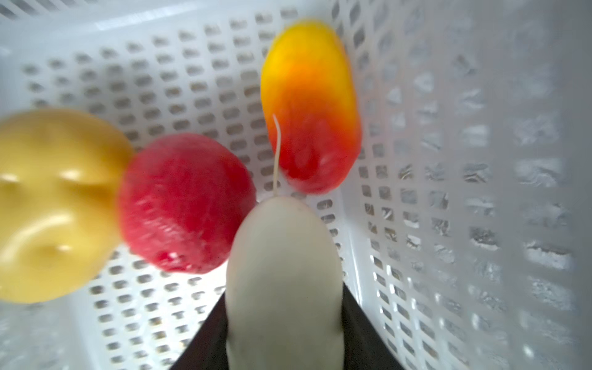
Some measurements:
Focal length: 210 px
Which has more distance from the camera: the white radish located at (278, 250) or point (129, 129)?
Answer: point (129, 129)
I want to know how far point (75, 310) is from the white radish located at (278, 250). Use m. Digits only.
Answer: 0.157
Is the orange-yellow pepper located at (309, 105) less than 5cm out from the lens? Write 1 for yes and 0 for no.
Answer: 0
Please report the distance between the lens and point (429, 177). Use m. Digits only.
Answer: 0.081
